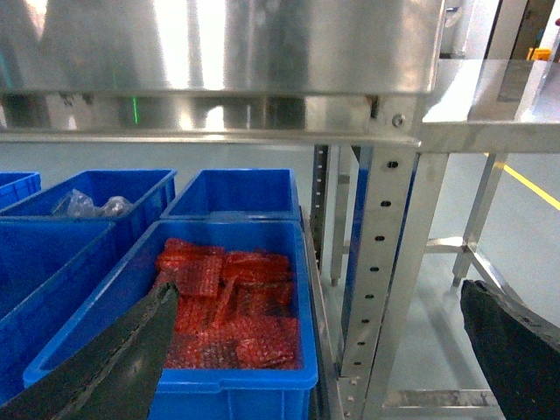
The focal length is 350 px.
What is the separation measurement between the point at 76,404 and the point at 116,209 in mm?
1212

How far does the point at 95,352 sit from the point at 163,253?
783 mm

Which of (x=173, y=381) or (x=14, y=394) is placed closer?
(x=173, y=381)

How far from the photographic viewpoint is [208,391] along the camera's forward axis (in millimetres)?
407

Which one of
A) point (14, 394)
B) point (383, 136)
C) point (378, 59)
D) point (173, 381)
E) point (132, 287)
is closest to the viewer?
point (378, 59)

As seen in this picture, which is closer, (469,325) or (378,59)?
(469,325)

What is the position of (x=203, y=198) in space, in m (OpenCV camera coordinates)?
(-0.288, -0.068, 1.241)

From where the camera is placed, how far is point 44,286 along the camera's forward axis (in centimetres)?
58.5

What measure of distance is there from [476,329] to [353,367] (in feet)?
1.779

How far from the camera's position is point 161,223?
2.758 ft

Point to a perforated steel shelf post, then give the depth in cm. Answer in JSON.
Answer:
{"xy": [384, 272], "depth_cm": 47.3}

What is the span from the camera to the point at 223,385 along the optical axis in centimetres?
41.1

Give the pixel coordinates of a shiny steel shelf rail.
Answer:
(219, 61)

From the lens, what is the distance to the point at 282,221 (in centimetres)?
85.8

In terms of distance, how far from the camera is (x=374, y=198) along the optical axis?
40.9 centimetres

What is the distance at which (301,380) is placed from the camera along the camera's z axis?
41.6cm

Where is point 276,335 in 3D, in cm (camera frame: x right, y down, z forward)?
(-1.4, 19.6, 58.1)

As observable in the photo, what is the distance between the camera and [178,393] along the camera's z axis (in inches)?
16.24

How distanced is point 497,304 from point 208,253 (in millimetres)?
769
